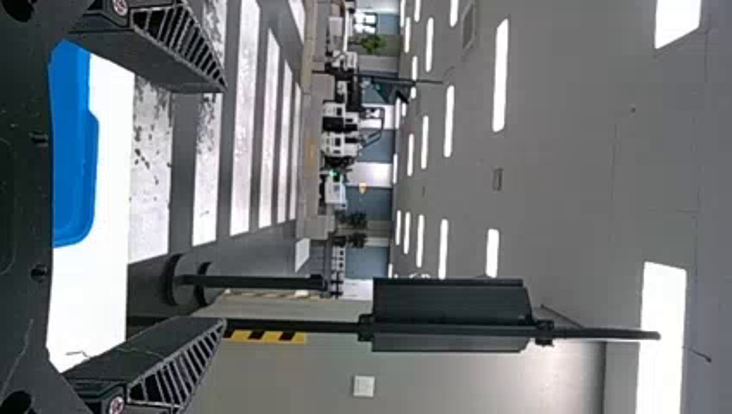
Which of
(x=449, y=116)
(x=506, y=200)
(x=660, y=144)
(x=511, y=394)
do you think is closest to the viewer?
(x=660, y=144)

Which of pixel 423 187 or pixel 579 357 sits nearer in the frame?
pixel 579 357

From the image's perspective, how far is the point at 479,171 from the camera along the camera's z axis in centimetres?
495.9

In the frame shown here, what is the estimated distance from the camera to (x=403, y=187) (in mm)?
10543

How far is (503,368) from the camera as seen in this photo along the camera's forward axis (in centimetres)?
230.3

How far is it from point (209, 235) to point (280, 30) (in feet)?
9.934

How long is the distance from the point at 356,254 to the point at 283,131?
22.531 feet

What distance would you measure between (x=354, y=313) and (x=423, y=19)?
28.146 ft

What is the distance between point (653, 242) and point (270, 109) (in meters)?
3.716

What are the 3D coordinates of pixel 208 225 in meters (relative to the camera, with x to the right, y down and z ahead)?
(-1.139, 0.140, 2.680)

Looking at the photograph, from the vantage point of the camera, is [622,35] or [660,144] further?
[622,35]

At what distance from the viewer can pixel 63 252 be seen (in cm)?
41.2

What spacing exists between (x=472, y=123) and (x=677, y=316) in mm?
3938

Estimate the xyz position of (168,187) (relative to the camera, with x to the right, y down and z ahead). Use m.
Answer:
(-1.110, -0.104, 2.083)

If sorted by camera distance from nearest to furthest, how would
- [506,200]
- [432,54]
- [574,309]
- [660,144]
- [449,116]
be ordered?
[660,144]
[574,309]
[506,200]
[449,116]
[432,54]

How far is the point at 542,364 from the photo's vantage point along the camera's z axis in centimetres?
230.4

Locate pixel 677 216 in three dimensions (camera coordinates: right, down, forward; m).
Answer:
(1.566, 0.055, 1.861)

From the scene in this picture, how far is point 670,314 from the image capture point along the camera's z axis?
73.23 inches

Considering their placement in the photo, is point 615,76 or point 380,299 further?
point 615,76

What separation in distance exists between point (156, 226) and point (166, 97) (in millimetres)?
706

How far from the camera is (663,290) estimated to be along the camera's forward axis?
190.9cm

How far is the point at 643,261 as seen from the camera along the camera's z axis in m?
2.068

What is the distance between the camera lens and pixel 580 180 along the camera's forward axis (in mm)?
2723
